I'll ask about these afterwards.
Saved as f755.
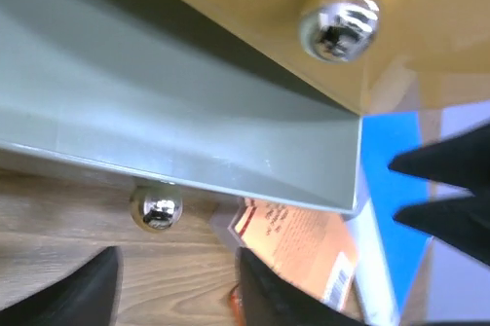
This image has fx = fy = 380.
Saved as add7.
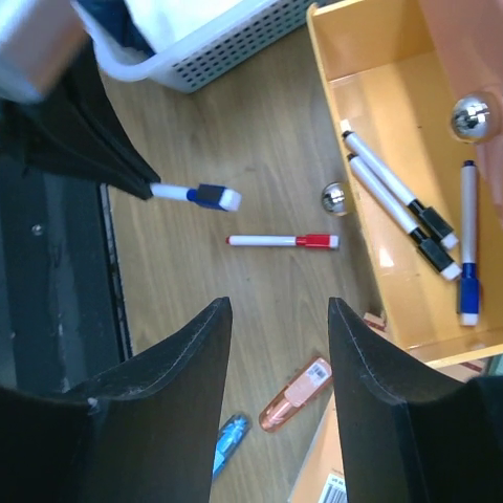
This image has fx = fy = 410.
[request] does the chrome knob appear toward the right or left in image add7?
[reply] right
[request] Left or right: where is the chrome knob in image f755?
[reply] left
